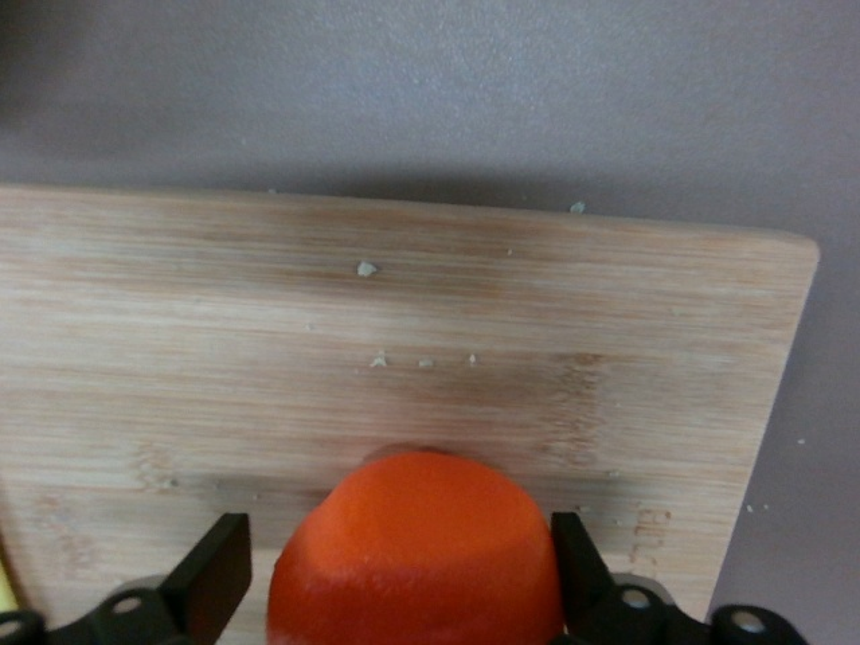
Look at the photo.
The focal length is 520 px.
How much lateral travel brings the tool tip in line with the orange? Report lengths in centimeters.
Right by 1 cm.

